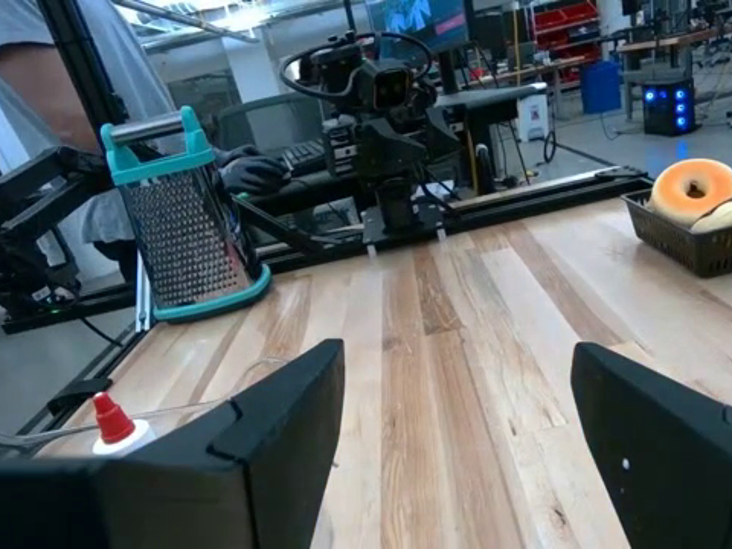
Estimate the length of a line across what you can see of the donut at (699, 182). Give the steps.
Actual size ≈ 8.1 cm
Edge pixels: (656, 211), (727, 165)
Apparent size = √((727 - 656)² + (211 - 165)²) = 85 px
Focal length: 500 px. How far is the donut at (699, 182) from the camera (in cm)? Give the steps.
Distance from the camera = focal length · actual size / apparent size = 500 · 8.1 / 85 = 47.6 cm
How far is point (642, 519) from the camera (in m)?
0.08
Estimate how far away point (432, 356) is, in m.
0.45
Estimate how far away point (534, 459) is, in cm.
31.6
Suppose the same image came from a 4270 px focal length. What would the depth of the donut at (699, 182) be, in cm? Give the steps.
Distance from the camera = focal length · actual size / apparent size = 4270 · 8.1 / 85 = 406.9 cm
